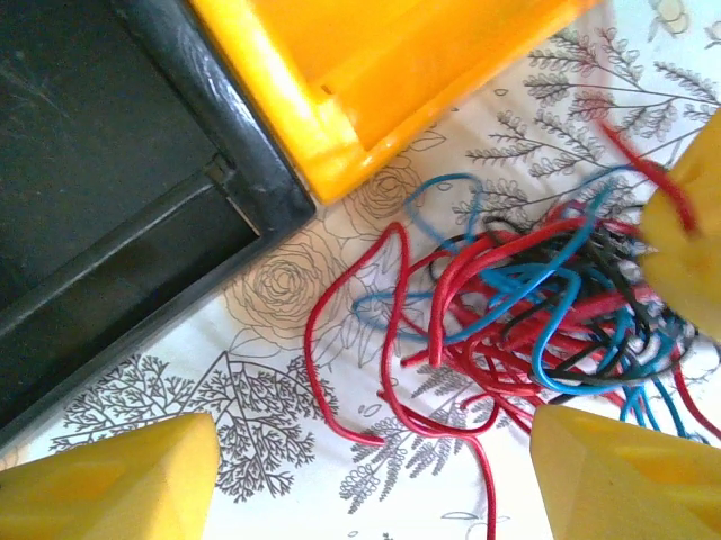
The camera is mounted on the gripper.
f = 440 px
How long is a straight line from the fingertips to the yellow bin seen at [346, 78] in inches?
3.0
